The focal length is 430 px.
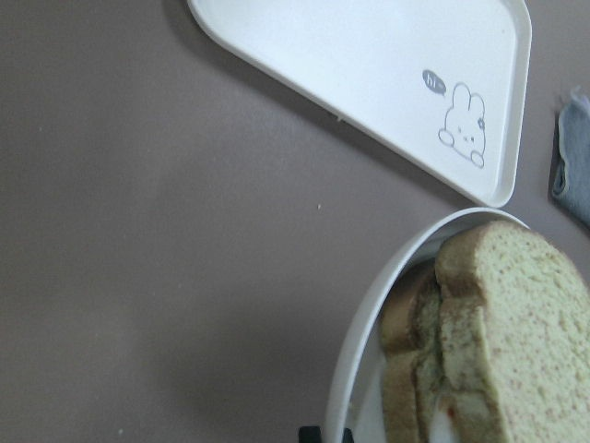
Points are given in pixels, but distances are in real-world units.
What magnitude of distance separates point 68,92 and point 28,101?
0.059 ft

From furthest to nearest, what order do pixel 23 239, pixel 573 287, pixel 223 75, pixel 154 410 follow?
pixel 223 75 > pixel 154 410 > pixel 23 239 > pixel 573 287

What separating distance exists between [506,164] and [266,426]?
301mm

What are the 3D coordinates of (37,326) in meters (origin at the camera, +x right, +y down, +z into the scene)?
(-0.115, 0.046, 0.191)

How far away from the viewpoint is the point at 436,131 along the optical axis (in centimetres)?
34.3

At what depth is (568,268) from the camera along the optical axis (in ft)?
0.560

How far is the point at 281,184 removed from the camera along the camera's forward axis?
26.5 cm

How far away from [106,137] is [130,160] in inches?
0.60

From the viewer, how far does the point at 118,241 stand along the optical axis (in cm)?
21.2

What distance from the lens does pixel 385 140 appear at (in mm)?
303

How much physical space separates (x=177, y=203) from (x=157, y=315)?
0.193ft

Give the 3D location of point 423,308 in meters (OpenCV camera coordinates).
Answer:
(0.048, 0.032, 0.162)

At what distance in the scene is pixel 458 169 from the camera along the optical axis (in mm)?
354

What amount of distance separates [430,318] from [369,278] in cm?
13.5

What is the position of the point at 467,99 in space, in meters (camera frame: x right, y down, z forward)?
(0.148, -0.107, 0.369)

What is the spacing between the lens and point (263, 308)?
9.85 inches

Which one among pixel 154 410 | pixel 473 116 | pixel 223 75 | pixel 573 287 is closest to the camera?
pixel 573 287

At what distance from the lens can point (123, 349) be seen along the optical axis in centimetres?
20.9

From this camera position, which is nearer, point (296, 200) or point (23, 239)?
point (23, 239)

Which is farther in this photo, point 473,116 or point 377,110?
point 473,116

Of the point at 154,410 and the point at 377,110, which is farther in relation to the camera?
the point at 377,110

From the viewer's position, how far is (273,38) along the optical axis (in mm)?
269

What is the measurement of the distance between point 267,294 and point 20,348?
0.406ft
